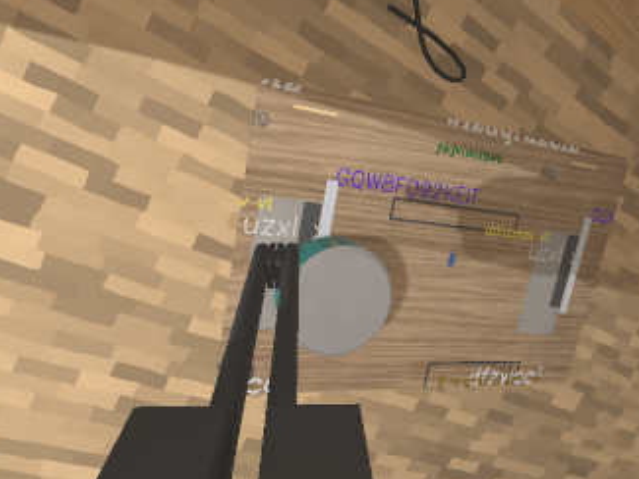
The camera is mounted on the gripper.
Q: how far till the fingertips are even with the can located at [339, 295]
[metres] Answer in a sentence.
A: Counting only the direction the gripper points, the can located at [339, 295] is ahead of the jaw tips by 0.127 m.
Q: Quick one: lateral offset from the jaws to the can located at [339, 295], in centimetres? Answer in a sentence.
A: To be in line with the can located at [339, 295], the fingertips should slide 3.5 cm to the right.
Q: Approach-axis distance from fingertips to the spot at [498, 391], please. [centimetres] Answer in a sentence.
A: Counting only the direction the gripper points, the spot at [498, 391] is ahead of the jaw tips by 20.7 cm.
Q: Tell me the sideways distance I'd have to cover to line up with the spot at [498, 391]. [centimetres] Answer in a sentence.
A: The left/right gap between the gripper fingers and the spot at [498, 391] measures 20.2 cm to the right.
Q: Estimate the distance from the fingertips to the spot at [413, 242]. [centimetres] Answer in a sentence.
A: The gap from the gripper tips to the spot at [413, 242] is around 22.3 cm.
